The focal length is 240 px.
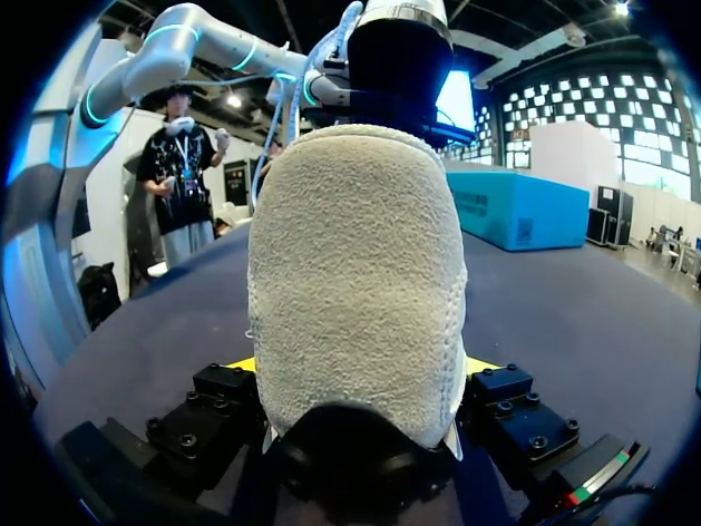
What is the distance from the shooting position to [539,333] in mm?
144

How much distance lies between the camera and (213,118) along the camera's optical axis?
4.041 metres

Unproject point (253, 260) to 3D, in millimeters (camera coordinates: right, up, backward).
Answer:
(-28, 1, -63)

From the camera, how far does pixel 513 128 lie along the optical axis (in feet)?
12.738

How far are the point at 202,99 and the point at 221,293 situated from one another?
5846mm

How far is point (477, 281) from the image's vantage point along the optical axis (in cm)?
25.2

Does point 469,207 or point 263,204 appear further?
point 469,207

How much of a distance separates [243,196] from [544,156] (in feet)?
20.929

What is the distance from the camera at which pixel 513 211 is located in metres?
0.327

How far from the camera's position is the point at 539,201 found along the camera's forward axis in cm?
31.7

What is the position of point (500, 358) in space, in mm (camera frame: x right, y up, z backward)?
(106, -68, -132)

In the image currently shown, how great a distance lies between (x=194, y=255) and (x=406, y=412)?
53.5 centimetres

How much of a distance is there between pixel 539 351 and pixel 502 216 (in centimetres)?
30.6

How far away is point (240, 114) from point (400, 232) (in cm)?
619.3

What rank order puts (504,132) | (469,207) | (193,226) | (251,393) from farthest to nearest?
1. (504,132)
2. (193,226)
3. (469,207)
4. (251,393)

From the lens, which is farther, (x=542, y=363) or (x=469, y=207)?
(x=469, y=207)

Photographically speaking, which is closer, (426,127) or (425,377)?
(425,377)

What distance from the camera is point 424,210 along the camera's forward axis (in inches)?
2.22

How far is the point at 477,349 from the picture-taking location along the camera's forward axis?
146 mm

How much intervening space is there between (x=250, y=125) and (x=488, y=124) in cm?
582.4

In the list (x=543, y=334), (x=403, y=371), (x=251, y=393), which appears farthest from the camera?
(x=543, y=334)

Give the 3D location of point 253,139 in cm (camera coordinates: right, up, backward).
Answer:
(-243.4, 304.3, -489.2)

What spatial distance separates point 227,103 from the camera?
4032 mm
